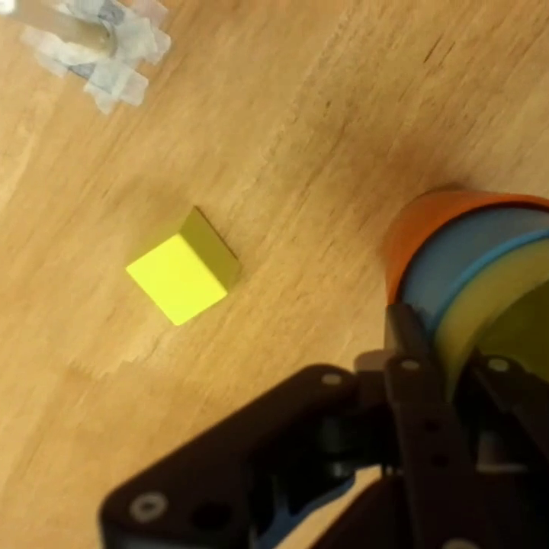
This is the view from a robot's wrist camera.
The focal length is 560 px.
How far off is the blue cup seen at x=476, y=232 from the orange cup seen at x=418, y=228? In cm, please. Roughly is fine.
4
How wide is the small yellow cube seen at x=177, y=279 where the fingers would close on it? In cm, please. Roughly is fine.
4
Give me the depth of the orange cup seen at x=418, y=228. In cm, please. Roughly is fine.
20
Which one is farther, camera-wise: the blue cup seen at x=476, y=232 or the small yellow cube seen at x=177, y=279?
small yellow cube
